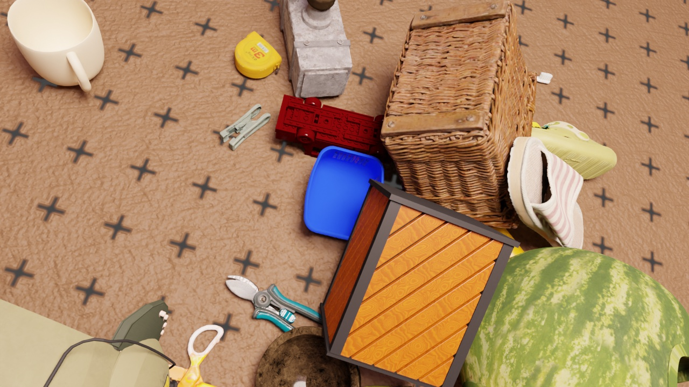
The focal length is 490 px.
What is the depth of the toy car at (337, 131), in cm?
69.2
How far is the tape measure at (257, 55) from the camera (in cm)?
72.9
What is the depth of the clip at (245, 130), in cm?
69.3
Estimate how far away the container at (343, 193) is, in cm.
65.3
